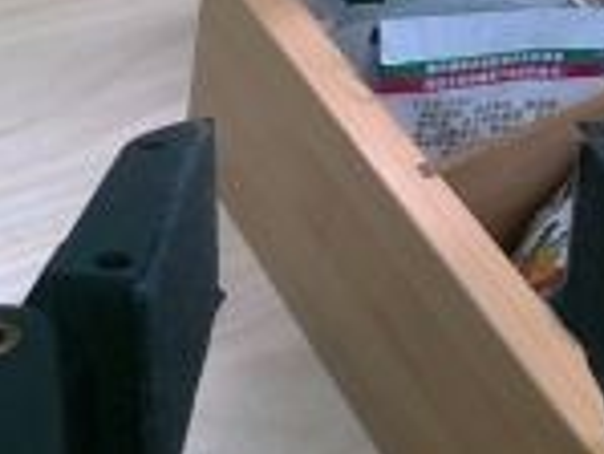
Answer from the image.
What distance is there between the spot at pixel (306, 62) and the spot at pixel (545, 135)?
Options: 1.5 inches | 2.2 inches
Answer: 2.2 inches
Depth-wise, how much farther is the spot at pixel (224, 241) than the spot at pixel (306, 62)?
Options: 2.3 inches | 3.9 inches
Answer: 2.3 inches
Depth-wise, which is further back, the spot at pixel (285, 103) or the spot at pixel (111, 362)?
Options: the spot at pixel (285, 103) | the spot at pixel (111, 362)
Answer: the spot at pixel (285, 103)
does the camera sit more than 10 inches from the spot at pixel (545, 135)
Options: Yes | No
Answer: No
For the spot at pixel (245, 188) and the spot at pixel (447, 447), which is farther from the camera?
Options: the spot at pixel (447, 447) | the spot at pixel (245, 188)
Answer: the spot at pixel (245, 188)
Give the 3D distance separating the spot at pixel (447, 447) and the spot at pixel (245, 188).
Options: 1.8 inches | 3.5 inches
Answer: 3.5 inches
